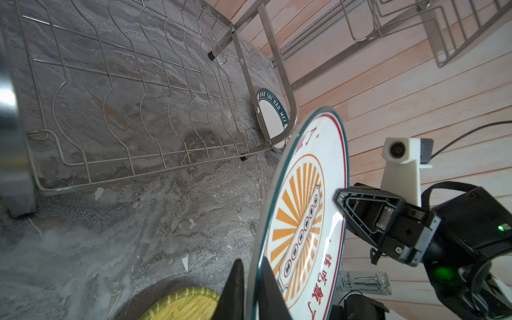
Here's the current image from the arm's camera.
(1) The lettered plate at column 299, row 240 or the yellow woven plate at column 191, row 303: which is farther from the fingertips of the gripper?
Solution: The yellow woven plate.
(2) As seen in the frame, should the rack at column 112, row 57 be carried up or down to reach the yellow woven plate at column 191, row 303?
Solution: Down.
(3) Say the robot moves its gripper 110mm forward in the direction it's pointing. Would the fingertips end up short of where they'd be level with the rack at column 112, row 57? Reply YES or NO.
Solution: YES.
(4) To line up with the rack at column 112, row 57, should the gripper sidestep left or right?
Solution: Left.
